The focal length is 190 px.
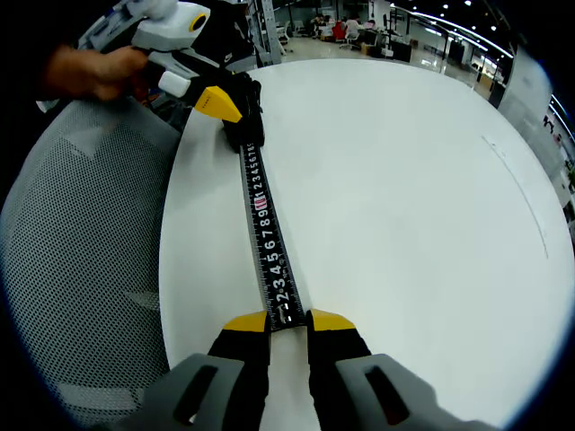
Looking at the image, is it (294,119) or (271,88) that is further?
(271,88)

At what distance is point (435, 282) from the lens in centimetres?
12.3

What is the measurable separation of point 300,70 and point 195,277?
1.628 feet

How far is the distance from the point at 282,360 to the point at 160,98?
3.952 feet

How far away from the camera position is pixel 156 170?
0.23 metres

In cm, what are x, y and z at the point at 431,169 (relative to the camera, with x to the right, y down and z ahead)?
(17.3, -6.5, 17.9)

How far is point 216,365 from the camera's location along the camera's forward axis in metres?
0.05

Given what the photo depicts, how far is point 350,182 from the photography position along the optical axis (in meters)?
0.18

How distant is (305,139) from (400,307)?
0.21 metres

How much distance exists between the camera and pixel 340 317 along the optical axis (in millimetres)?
91

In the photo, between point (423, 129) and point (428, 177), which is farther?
point (423, 129)

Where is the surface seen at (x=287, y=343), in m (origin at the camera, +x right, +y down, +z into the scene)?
(-0.002, 0.088, 0.118)

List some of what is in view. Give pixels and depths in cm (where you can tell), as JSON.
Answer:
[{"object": "mesh chair seat", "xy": [80, 261]}, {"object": "case", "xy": [243, 111], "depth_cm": 17.6}, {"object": "blade", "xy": [263, 224], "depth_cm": 15.2}]

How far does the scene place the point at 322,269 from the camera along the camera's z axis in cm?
14.2

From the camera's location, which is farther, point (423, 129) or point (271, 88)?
point (271, 88)

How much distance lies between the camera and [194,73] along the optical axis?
0.443ft

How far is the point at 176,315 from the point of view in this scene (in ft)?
0.43

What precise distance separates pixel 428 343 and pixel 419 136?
26.2cm
